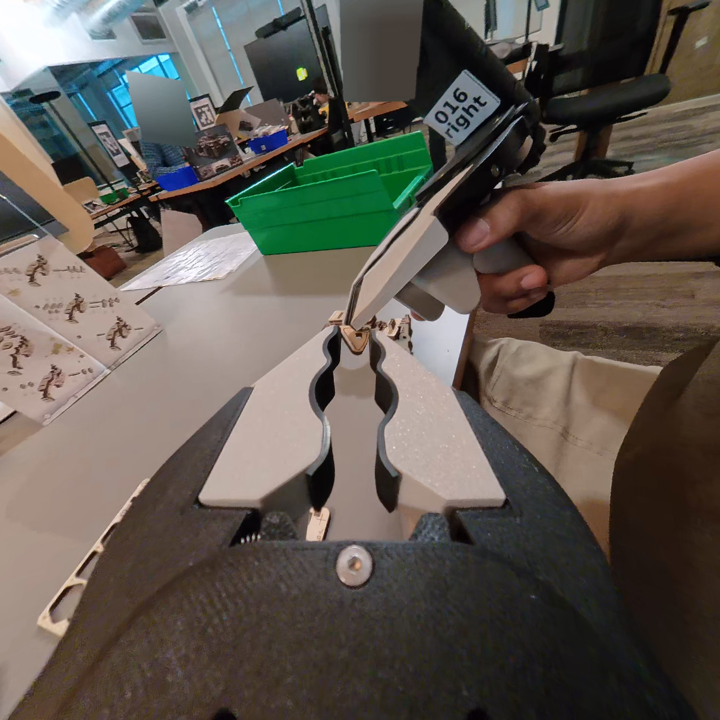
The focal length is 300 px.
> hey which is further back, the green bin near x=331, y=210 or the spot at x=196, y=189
The spot at x=196, y=189 is the farther one.
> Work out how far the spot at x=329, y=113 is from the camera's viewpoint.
I'd say 287.4 centimeters.
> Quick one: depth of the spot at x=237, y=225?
Approximately 80.1 centimeters.
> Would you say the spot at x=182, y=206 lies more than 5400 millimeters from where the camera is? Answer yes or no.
no
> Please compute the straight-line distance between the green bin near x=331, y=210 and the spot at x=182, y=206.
The distance is about 268.4 centimeters.
